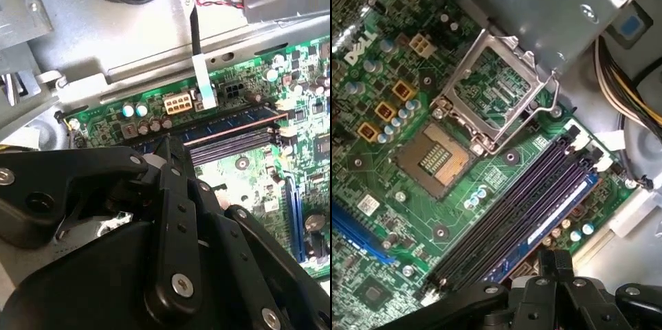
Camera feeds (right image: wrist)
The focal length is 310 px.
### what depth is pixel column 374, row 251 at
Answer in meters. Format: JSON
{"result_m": 0.218}

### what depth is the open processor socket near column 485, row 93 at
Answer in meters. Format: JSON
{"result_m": 0.208}

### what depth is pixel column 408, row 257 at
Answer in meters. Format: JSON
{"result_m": 0.233}

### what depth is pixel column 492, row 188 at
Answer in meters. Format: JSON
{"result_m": 0.218}

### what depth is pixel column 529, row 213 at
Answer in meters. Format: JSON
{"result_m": 0.212}

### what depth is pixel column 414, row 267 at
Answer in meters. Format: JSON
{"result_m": 0.234}

